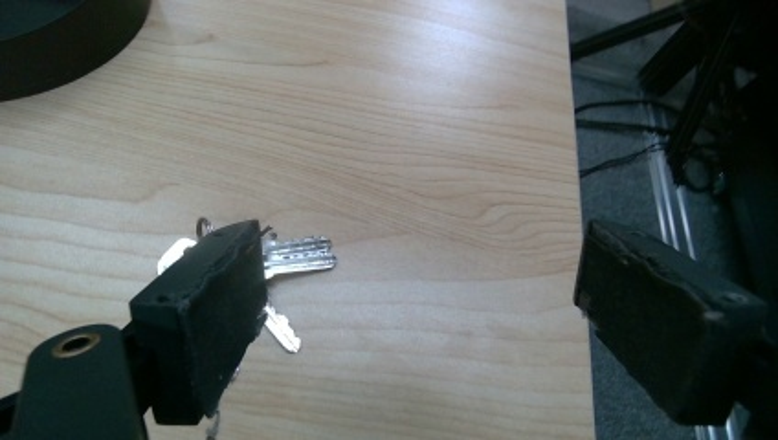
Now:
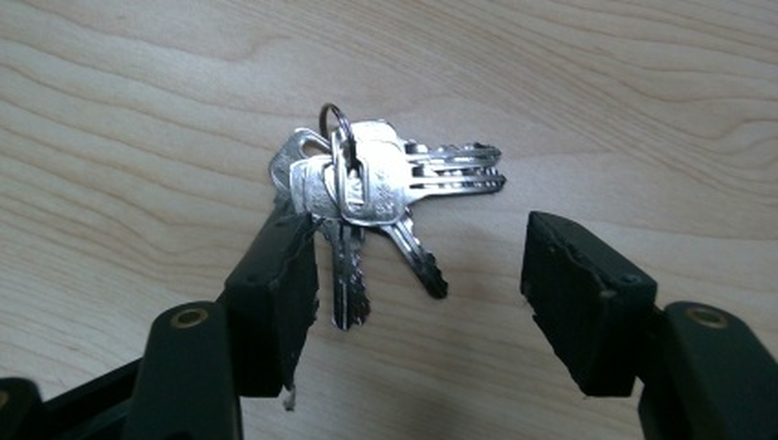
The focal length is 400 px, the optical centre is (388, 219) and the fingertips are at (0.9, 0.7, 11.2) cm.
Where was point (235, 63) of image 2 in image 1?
[137, 203]
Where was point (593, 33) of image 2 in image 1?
[384, 164]
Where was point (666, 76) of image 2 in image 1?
[436, 184]
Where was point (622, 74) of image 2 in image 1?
[407, 185]
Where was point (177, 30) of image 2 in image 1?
[94, 186]
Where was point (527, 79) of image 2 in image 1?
[345, 194]
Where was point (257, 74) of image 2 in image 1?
[153, 208]
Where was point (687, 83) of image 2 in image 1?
[449, 187]
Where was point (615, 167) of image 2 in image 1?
[413, 243]
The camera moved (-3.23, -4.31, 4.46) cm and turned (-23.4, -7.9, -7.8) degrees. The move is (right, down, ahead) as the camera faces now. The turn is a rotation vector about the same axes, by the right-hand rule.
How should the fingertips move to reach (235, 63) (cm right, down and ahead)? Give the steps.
Match in image 1: (137, 203)
Lens distortion: small
Without the rotation = (137, 203) rotated by (23.4, 7.9, 7.8) degrees = (200, 1)
Shift in y = 1 - 63 = -62 px
Pixels from centre = 1 - 219 = -218 px
Depth = (focal length · move down - pixels from centre · move ahead) / shift = (400 · (-4.31) - (-218) · 4.46) / (-62) = (-1724 - (-972.28)) / (-62) = -751.72 / (-62) = 12.1 cm
Right of the camera = (x - centre x) · depth / focal length = (235 - 388) · 12.1 / 400 = -4.6 cm
Down from the camera = (y - centre y) · depth / focal length = (63 - 219) · 12.1 / 400 = -4.7 cm
From the fingertips = (right, down, depth) - fingertips = (-4.6, -4.7, 12.1) - (0.9, 0.7, 11.2) = (-5.5, -5.4, 0.9) cm
Between the fingers? no
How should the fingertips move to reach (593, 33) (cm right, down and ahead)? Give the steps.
Match in image 1: (384, 164)
Lens distortion: small
Without the rotation = (384, 164) rotated by (23.4, 7.9, 7.8) degrees = (465, -21)
Shift in x = 465 - 593 = -128 px
Pixels from centre = 465 - 388 = 77 px
Depth = (focal length · move right - pixels from centre · move ahead) / shift = (400 · (-3.23) - 77 · 4.46) / (-128) = (-1292 - 343.42) / (-128) = -1635.42 / (-128) = 12.8 cm
Right of the camera = (x - centre x) · depth / focal length = (593 - 388) · 12.8 / 400 = 6.6 cm
Down from the camera = (y - centre y) · depth / focal length = (33 - 219) · 12.8 / 400 = -6.0 cm
From the fingertips = (right, down, depth) - fingertips = (6.6, -6.0, 12.8) - (0.9, 0.7, 11.2) = (5.7, -6.7, 1.6) cm
Between the fingers? no
